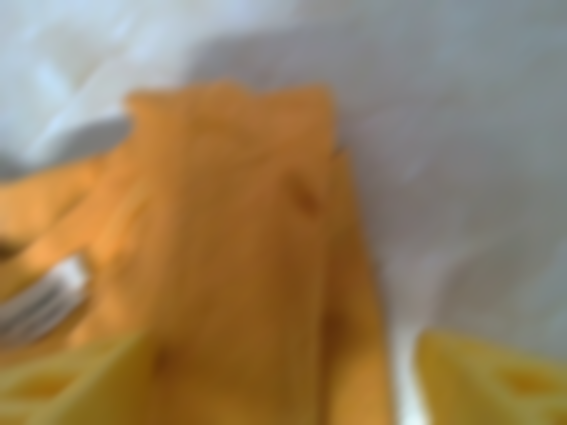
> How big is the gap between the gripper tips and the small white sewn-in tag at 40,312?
9.0 centimetres
